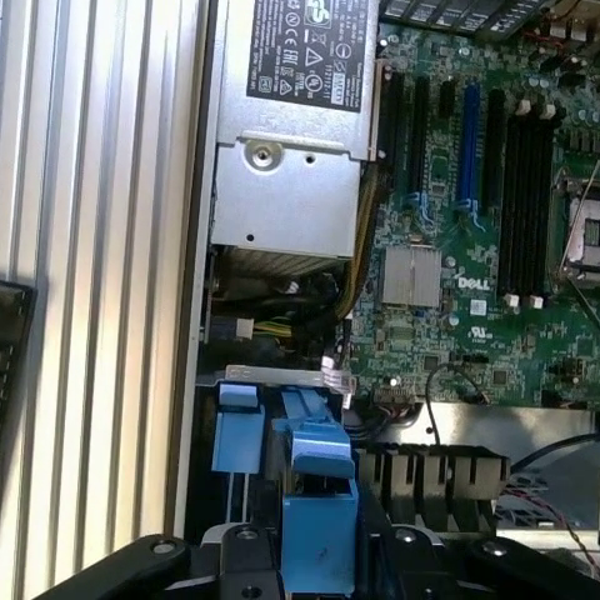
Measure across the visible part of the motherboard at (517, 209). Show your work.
Actual size ≈ 29.1 cm
Edges: (511, 406), (523, 35)
Apparent size = √((523 − 511)² + (406 − 35)²) = 371 px
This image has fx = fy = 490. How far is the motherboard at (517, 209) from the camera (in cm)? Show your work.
Distance from the camera = focal length × actual size ÷ apparent size = 490 × 29.1 ÷ 371 = 38.4 cm
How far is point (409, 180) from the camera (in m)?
0.367
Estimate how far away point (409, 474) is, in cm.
29.0
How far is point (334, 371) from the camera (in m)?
0.299
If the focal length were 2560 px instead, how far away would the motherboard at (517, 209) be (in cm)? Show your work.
Distance from the camera = focal length × actual size ÷ apparent size = 2560 × 29.1 ÷ 371 = 200.8 cm
